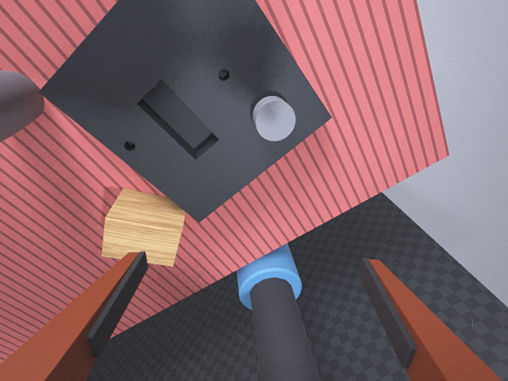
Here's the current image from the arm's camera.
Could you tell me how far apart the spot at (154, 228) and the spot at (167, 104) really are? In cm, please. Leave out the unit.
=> 11.7
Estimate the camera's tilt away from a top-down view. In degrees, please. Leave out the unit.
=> 30
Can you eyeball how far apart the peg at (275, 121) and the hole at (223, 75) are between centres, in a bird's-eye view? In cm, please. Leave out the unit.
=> 5.3
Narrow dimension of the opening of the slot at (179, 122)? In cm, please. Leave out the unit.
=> 3.0
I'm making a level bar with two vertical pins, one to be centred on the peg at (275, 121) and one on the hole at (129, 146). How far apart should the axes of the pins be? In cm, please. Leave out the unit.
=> 13.0
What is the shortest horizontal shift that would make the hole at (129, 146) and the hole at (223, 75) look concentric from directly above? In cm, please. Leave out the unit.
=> 10.4
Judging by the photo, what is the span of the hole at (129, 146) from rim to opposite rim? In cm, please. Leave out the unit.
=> 1.0
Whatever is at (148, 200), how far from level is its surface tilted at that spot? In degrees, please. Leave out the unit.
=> 90
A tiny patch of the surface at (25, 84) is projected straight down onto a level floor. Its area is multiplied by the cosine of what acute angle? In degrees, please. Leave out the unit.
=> 83
